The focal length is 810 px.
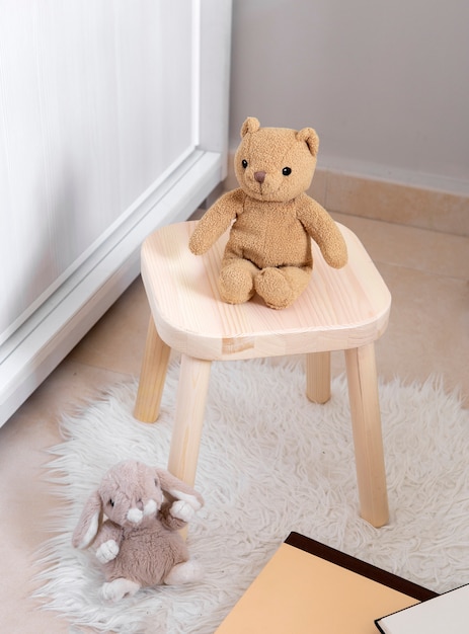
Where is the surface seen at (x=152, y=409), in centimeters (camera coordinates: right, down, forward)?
(-13, 15, 129)

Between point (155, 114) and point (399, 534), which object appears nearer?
point (399, 534)

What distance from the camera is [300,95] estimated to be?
1768 mm

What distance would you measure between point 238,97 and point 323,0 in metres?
0.29

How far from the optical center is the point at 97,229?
4.75ft

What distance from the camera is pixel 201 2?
1662 mm

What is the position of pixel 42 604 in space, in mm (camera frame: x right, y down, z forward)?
(-244, 364, 1033)

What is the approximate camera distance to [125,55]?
1.39 meters

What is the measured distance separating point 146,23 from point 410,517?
948mm

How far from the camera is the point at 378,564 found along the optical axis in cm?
109

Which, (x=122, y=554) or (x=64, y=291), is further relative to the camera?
(x=64, y=291)

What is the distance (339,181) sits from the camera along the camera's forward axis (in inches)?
72.3

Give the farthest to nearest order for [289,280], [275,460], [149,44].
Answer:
[149,44], [275,460], [289,280]

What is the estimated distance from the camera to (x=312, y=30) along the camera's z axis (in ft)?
5.53

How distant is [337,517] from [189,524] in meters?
0.21

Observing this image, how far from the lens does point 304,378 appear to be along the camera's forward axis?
4.58ft

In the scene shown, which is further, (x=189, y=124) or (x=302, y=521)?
(x=189, y=124)

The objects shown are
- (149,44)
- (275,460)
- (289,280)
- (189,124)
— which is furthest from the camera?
(189,124)

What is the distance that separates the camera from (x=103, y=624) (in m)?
1.00

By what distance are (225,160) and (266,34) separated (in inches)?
11.7

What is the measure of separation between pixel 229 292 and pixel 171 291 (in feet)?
0.27

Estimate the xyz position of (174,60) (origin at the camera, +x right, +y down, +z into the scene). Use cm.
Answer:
(-12, -51, 161)

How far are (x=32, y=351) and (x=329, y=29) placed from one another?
0.92 m
